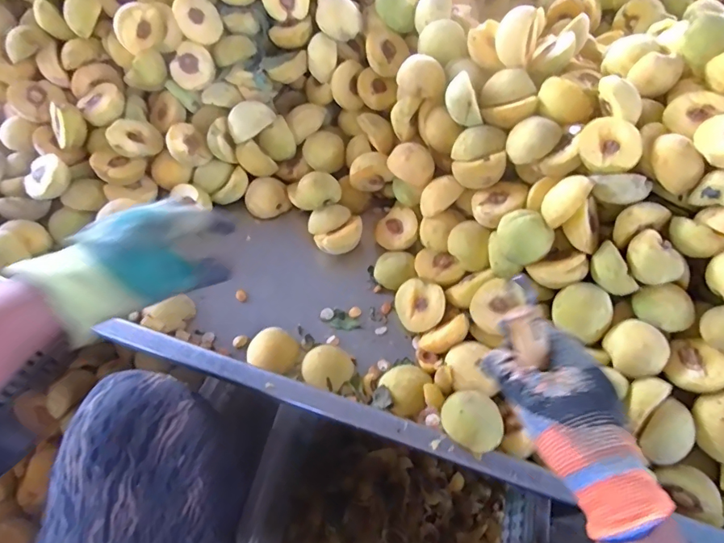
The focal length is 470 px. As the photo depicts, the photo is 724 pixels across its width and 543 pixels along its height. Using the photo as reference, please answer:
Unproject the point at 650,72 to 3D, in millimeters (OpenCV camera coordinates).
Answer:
(317, -218, 491)

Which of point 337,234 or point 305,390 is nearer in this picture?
point 305,390

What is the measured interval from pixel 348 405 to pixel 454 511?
363mm

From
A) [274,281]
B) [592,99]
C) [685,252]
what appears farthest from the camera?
[274,281]

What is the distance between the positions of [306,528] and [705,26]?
0.823 meters

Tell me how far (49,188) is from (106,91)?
0.146m

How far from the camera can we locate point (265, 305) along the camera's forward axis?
22.95 inches

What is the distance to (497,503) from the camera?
0.706 metres

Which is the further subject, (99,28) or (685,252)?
(99,28)

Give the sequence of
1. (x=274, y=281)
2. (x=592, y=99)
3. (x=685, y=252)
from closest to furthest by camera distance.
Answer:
(x=685, y=252) < (x=592, y=99) < (x=274, y=281)

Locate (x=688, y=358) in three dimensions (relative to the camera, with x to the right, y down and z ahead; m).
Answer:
(0.325, 0.087, 0.441)

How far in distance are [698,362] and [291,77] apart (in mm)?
587

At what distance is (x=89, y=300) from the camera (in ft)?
1.097

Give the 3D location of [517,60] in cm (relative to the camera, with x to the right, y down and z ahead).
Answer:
(18.6, -24.9, 54.3)

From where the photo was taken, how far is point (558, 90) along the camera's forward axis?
0.511 metres

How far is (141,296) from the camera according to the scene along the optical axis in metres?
0.361

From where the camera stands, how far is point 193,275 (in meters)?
0.394

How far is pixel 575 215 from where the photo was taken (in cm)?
46.2

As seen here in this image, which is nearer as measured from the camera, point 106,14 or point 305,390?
point 305,390

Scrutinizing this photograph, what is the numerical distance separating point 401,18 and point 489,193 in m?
0.277

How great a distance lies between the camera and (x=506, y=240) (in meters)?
0.498

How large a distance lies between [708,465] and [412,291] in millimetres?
335

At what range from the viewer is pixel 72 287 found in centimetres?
32.7
